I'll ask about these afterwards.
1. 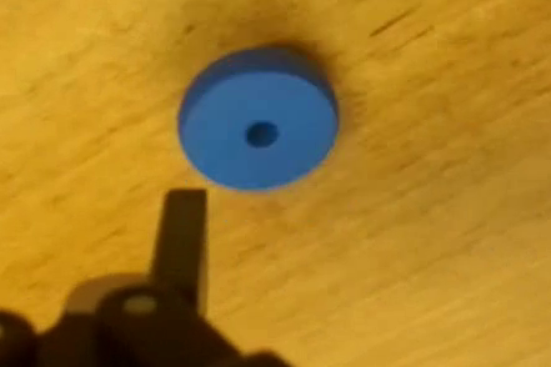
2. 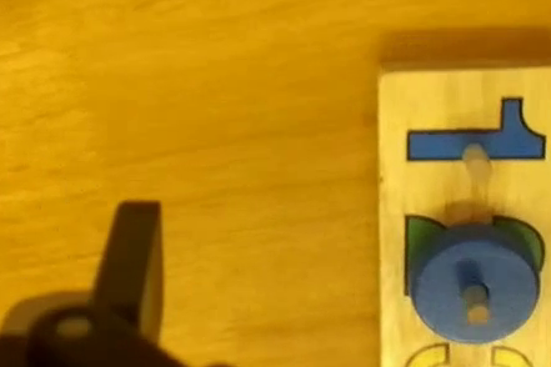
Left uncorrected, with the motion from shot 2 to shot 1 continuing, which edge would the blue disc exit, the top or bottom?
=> top
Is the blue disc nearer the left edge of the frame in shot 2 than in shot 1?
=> no
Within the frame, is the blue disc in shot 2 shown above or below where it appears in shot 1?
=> below
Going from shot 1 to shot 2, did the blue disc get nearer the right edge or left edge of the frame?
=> right edge
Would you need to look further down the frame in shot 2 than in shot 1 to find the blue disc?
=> yes
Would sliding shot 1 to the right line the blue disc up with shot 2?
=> yes
